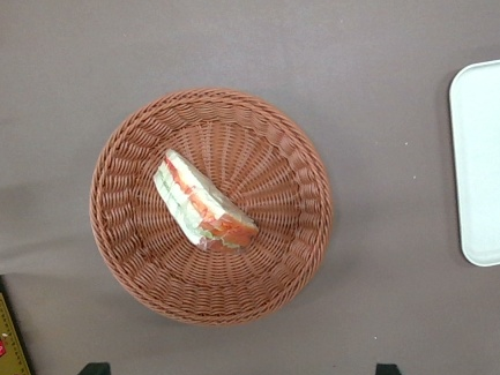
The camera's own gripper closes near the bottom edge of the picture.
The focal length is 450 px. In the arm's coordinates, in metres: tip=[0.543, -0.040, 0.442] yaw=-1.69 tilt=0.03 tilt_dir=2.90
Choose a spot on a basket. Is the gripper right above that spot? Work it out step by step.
Basket: pixel (258, 157)
Where the gripper would land: (270, 204)
Error right in the picture ≈ -0.014 m
Error up in the picture ≈ 0.061 m
Picture right, in the arm's axes = (cos(yaw), sin(yaw)) = (cos(-1.69), sin(-1.69)) = (-0.119, -0.993)
Picture up, in the arm's axes = (-sin(yaw), cos(yaw)) = (0.993, -0.119)
Move = error right × picture right + error up × picture up = -0.014 × (-0.119, -0.993) + 0.061 × (0.993, -0.119) = (0.062, 0.007) m
Target = tip + move = (0.543, -0.040) + (0.062, 0.007) = (0.605, -0.033) m
Length of the move = √(0.062² + 0.007²) = 0.062 m
Lined up (within 0.02 m)? 0.062 ≥ 0.02, so no
